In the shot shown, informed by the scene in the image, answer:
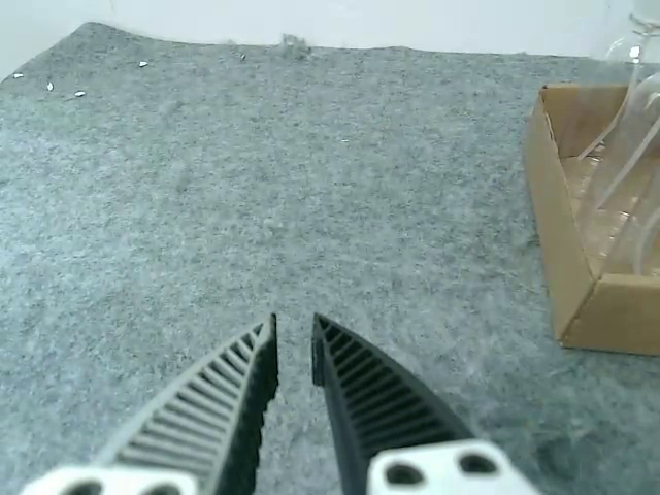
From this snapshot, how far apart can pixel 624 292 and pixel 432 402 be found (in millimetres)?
142

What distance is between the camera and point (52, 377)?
24.7 centimetres

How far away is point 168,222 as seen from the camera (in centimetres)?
30.7

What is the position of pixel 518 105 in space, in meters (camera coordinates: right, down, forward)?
(0.145, -0.114, 0.360)

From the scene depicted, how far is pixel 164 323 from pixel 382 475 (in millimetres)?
212

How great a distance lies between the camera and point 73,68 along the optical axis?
0.453 meters

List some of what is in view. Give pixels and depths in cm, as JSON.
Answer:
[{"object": "box", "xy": [578, 268], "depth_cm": 20.9}]

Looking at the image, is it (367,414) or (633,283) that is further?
(633,283)

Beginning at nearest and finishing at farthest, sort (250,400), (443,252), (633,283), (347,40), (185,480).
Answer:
1. (185,480)
2. (250,400)
3. (633,283)
4. (443,252)
5. (347,40)

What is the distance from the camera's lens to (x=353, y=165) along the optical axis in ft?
1.073

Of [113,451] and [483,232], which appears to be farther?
[483,232]

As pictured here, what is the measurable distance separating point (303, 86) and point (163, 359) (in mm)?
256

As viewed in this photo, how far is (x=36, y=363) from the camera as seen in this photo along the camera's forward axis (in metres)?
0.254

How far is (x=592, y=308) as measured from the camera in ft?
0.668

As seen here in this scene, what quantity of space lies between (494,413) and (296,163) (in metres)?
0.207

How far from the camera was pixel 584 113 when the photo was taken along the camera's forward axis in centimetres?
29.3

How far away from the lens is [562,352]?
229 mm

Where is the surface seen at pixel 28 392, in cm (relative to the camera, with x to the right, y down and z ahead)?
(-15.7, 7.3, 24.3)
